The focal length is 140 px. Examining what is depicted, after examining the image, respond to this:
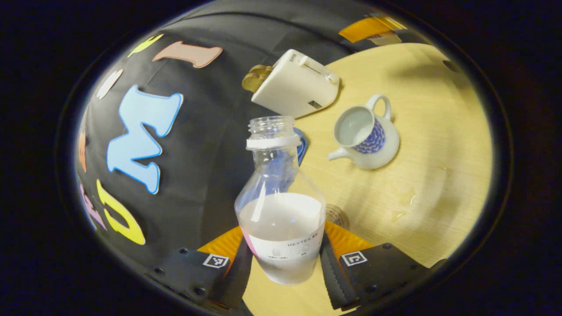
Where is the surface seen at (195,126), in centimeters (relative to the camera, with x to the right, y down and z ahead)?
(-26.1, -12.0, 35.7)

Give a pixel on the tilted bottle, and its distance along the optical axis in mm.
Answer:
(279, 193), 81 mm

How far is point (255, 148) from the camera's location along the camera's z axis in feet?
0.276

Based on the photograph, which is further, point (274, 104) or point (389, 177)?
point (274, 104)

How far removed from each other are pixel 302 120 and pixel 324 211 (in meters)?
0.416

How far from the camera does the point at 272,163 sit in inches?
3.32

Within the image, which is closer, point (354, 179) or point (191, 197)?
point (354, 179)

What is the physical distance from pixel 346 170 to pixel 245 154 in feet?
1.017

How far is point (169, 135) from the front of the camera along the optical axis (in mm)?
326

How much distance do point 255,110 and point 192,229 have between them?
0.556 m

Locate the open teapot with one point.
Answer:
[364, 134]

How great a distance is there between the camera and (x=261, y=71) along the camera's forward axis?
0.945 feet

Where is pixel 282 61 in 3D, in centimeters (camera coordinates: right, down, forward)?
(0.4, -24.6, 23.3)

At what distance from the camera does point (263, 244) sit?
0.077 m

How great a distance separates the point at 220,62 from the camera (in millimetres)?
324

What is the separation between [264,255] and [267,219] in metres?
0.040

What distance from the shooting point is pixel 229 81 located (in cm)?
37.2

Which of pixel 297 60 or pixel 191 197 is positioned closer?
pixel 297 60

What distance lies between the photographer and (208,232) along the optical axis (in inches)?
17.10
